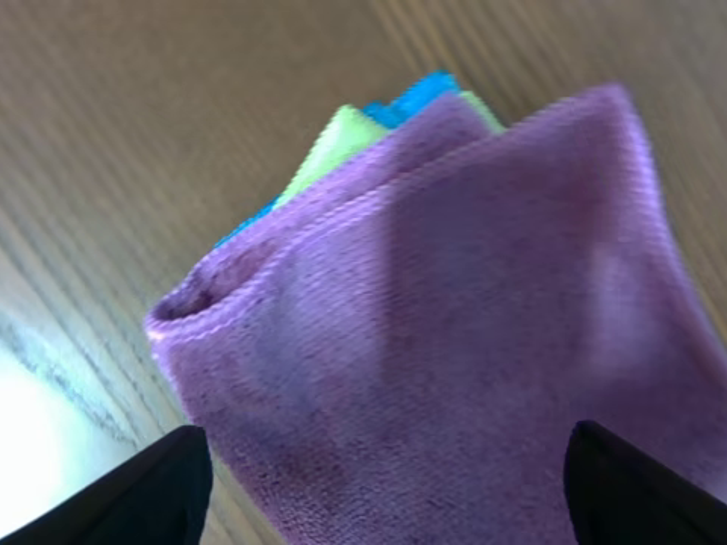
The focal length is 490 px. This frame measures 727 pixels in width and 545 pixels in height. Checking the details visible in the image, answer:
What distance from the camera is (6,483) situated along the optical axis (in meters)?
0.171

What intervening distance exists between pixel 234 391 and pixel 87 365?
9.4 cm

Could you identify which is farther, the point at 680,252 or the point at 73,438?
the point at 680,252

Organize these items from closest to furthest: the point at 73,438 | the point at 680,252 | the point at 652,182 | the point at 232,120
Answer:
the point at 652,182 → the point at 73,438 → the point at 232,120 → the point at 680,252

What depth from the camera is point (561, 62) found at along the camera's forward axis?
0.246m

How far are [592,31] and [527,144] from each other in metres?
0.190

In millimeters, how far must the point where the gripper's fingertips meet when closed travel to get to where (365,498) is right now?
46

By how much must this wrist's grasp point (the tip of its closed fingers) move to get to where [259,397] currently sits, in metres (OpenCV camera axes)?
(-0.027, -0.003, 0.026)

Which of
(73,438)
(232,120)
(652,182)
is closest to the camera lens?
(652,182)

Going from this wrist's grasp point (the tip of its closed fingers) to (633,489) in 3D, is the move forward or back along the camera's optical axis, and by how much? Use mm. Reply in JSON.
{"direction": "back", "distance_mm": 29}

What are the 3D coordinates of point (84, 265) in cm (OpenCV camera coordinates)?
(-10.3, -0.3, 18.3)

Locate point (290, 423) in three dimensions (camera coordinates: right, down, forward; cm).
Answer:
(-1.9, 3.9, 12.7)

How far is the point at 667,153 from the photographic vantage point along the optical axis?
0.259 metres

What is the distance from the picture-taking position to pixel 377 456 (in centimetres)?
13.2

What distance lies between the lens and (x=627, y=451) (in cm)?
7.6

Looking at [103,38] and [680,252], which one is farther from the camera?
[680,252]

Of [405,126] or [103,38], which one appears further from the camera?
[103,38]

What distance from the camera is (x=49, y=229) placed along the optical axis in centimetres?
18.1

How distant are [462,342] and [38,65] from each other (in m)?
0.183

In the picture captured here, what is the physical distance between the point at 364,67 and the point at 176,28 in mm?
78

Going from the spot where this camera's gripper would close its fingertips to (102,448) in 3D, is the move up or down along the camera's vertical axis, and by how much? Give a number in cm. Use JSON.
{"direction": "down", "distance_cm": 3.0}

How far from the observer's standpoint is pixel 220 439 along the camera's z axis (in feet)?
0.402

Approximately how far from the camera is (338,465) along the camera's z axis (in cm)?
13.1

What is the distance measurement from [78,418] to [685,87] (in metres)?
0.334

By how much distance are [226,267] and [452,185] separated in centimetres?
5.6

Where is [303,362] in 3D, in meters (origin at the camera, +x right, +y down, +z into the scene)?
(-0.015, 0.023, 0.124)

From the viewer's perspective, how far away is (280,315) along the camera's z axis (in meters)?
0.116
